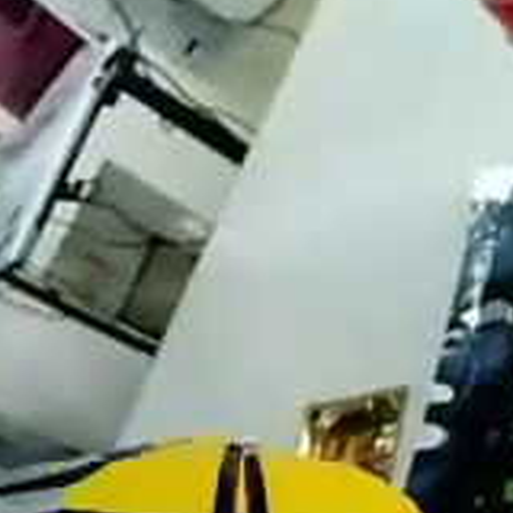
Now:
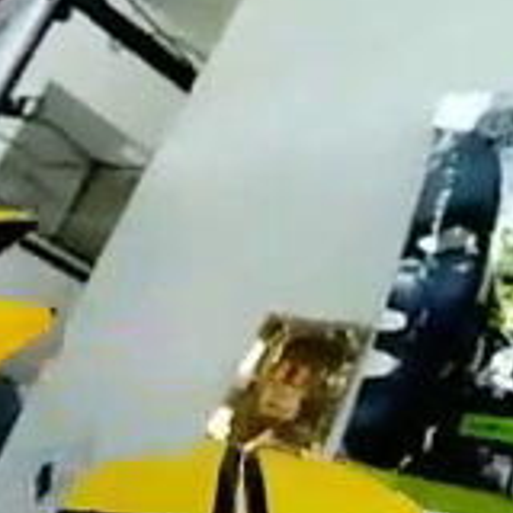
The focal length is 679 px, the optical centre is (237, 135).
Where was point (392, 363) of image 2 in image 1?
[442, 436]
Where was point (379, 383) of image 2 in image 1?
[430, 455]
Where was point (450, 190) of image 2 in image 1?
[489, 263]
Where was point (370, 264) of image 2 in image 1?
[419, 338]
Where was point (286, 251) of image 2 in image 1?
[339, 329]
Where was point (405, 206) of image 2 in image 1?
[448, 280]
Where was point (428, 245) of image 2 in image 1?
[470, 318]
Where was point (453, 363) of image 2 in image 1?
[498, 433]
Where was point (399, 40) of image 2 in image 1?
[434, 111]
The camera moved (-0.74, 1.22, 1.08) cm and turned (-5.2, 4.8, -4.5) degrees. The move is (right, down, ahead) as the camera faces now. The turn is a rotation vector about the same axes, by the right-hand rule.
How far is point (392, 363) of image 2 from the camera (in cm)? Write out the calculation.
Match in image 1: (442, 436)
Lens distortion: too large to triangulate
Estimated depth ~ 21.8 cm
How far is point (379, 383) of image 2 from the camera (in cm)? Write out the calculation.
Match in image 1: (430, 455)
Lens distortion: too large to triangulate
Estimated depth ~ 21.8 cm
